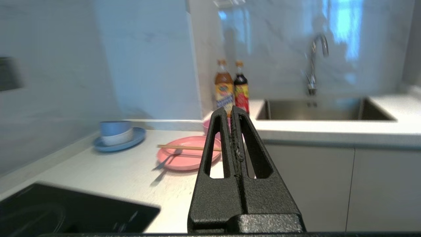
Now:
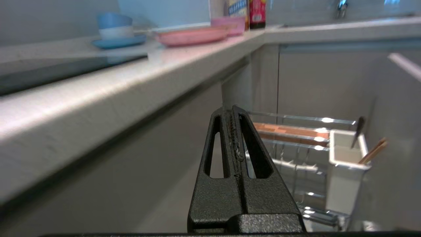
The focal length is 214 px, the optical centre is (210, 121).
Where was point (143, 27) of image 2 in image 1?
[140, 118]
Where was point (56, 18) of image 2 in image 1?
[62, 127]
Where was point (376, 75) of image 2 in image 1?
[345, 168]
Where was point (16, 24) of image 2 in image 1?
[28, 143]
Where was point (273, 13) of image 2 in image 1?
[254, 88]
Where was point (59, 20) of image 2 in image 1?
[65, 128]
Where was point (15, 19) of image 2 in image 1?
[28, 139]
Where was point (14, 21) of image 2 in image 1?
[27, 141]
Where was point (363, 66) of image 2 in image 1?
[334, 160]
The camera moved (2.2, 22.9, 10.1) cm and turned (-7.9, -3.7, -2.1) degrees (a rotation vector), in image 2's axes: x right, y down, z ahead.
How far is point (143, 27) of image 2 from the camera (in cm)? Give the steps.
In image 1: (140, 118)
Lens distortion: small
With the camera's turn undone = (140, 118) rotated by (7.9, 3.7, 2.1) degrees = (155, 86)
Parallax in y = 86 − 27 = 59 px
Pixels from centre = 86 − 121 = -35 px
Depth = (focal length × move down − pixels from centre × move ahead) ÷ parallax = (214 × 22.9 − (-35) × 10.1) ÷ 59 = (4900.6 − (-353.5)) ÷ 59 = 5254.1 ÷ 59 = 89.1 cm
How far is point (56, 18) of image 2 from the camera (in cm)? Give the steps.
In image 1: (62, 127)
Lens distortion: small
With the camera's turn undone = (62, 127) rotated by (7.9, 3.7, 2.1) degrees = (81, 93)
Parallax in y = 93 − 18 = 75 px
Pixels from centre = 93 − 121 = -28 px
Depth = (focal length × move down − pixels from centre × move ahead) ÷ parallax = (214 × 22.9 − (-28) × 10.1) ÷ 75 = (4900.6 − (-282.8)) ÷ 75 = 5183.4 ÷ 75 = 69.1 cm
